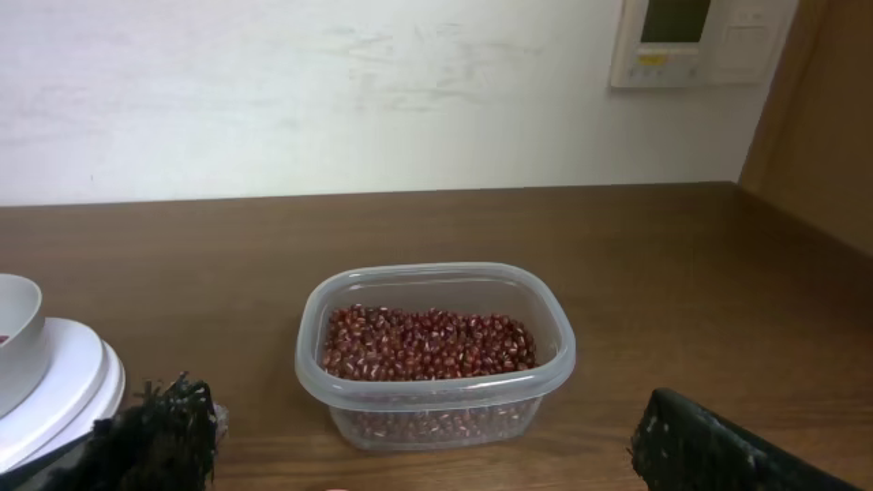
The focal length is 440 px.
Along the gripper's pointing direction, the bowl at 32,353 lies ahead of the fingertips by 5.1 inches.
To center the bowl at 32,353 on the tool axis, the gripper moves 9.1 inches to the left and 3.6 inches down.
